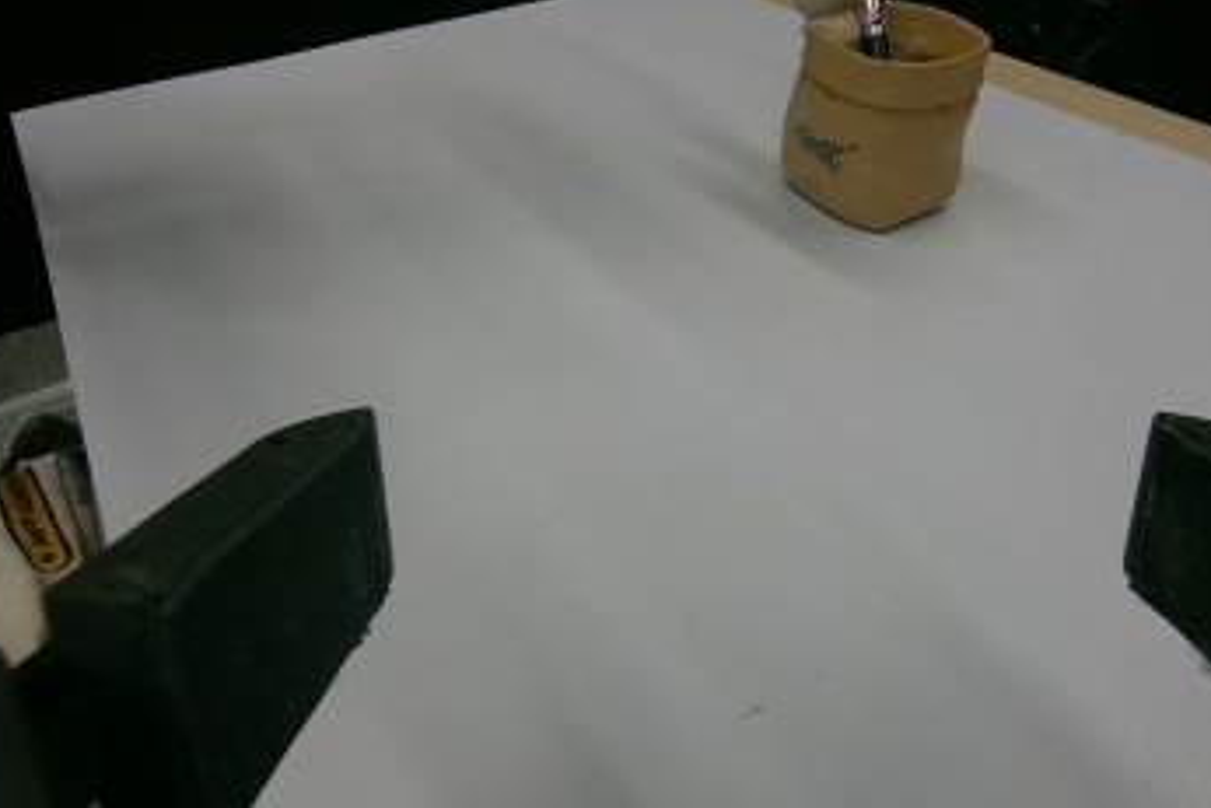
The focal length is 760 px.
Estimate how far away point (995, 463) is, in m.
0.243
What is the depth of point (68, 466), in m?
0.304
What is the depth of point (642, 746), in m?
0.179
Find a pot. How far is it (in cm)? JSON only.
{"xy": [880, 117], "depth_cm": 30.8}
